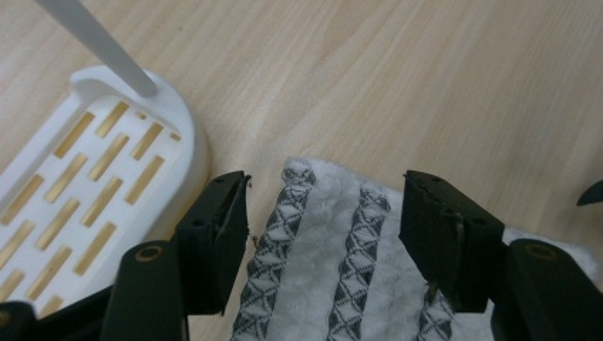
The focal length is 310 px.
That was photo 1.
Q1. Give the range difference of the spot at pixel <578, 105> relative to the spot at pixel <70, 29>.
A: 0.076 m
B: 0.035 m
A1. A: 0.076 m

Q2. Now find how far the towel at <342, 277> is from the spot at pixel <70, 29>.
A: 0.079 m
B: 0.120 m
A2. B: 0.120 m

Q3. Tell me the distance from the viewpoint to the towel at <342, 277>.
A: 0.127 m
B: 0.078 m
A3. A: 0.127 m

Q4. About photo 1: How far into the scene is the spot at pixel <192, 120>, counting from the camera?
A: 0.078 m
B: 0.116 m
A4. B: 0.116 m

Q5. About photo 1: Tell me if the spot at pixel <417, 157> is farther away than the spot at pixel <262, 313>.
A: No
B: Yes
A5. B: Yes

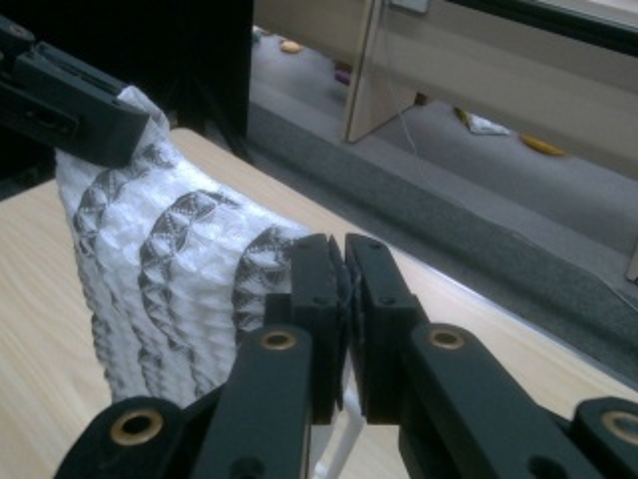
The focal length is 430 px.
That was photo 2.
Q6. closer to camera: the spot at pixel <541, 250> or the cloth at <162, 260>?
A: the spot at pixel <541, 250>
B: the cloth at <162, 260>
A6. B: the cloth at <162, 260>

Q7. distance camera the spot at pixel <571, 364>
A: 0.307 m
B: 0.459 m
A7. B: 0.459 m

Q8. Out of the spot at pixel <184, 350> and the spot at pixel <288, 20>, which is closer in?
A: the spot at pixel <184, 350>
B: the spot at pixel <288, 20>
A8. A: the spot at pixel <184, 350>

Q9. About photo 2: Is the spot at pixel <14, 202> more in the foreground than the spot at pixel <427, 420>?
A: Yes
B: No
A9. B: No

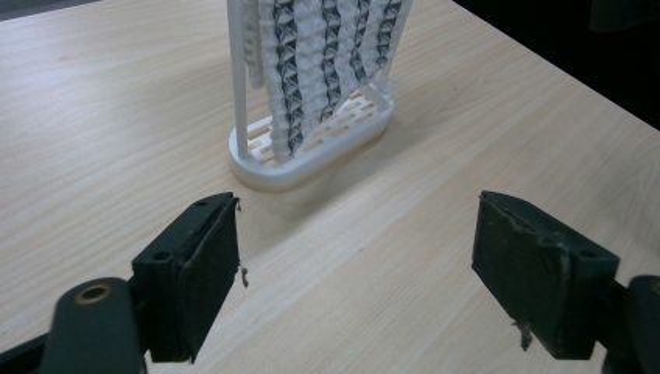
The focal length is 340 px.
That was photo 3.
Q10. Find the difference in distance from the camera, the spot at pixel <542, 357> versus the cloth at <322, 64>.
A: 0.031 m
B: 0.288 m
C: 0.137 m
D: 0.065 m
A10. A: 0.031 m

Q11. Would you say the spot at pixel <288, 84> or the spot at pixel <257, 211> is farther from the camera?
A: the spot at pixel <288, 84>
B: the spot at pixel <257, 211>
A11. B: the spot at pixel <257, 211>

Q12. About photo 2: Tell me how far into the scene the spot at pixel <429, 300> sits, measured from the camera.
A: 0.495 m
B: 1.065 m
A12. A: 0.495 m

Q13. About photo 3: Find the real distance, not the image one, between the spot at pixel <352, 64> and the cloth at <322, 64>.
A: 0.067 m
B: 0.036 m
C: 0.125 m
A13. B: 0.036 m

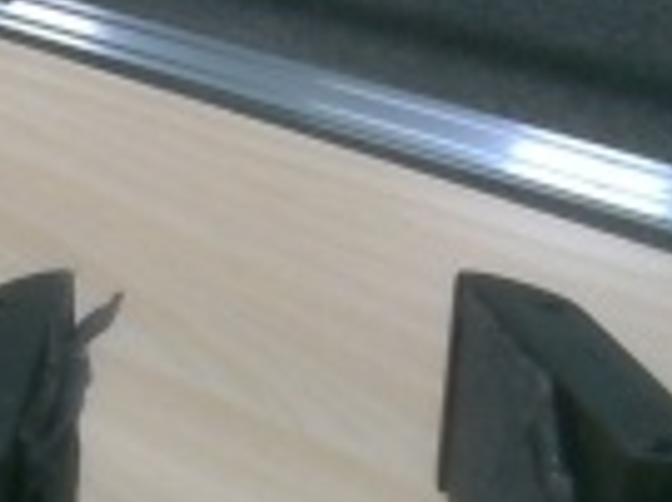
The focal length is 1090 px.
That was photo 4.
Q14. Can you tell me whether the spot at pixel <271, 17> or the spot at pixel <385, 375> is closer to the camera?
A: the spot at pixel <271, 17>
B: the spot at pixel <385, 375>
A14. B: the spot at pixel <385, 375>

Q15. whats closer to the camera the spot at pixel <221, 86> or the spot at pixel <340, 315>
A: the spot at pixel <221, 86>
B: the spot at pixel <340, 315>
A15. B: the spot at pixel <340, 315>

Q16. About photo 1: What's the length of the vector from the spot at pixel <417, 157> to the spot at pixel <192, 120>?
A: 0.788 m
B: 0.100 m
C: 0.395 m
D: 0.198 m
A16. B: 0.100 m

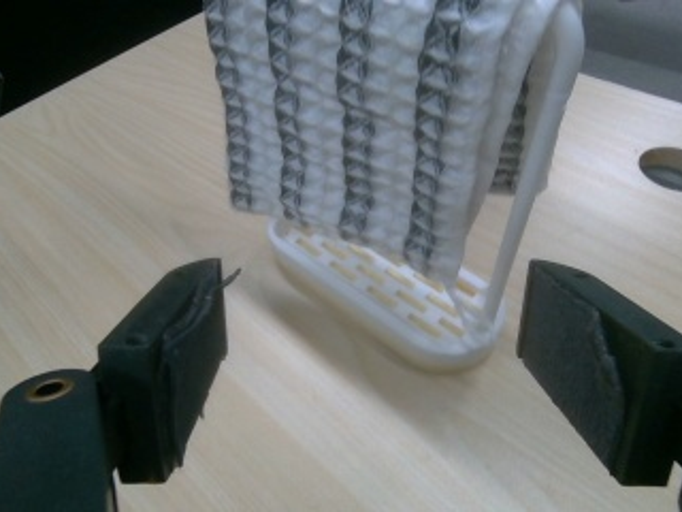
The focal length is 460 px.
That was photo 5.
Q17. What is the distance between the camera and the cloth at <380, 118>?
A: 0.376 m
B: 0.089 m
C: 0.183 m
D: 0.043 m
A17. C: 0.183 m

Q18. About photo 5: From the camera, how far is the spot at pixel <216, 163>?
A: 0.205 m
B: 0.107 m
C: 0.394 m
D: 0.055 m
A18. C: 0.394 m

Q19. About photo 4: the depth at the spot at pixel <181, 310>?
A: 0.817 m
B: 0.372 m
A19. B: 0.372 m

